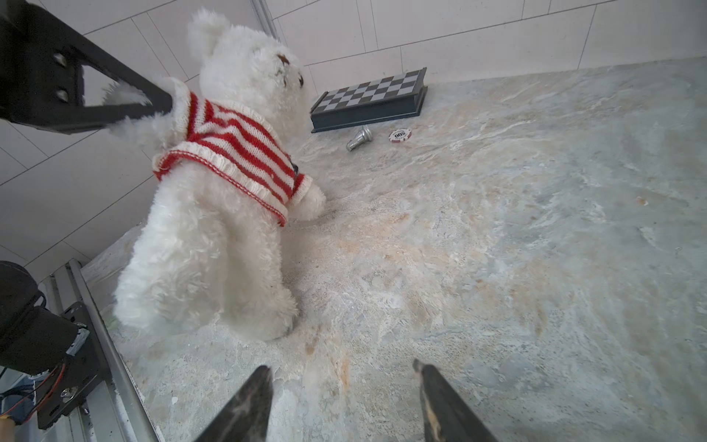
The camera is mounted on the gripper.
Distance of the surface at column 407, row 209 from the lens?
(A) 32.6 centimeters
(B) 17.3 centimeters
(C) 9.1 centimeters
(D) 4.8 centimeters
A

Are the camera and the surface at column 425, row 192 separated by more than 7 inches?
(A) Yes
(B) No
A

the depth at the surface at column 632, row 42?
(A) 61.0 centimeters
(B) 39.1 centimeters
B

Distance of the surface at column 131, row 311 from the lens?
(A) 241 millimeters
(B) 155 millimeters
B

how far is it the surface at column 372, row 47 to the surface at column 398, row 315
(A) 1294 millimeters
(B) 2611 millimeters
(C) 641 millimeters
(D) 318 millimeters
C

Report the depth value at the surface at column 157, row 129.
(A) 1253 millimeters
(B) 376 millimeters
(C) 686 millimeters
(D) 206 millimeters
D

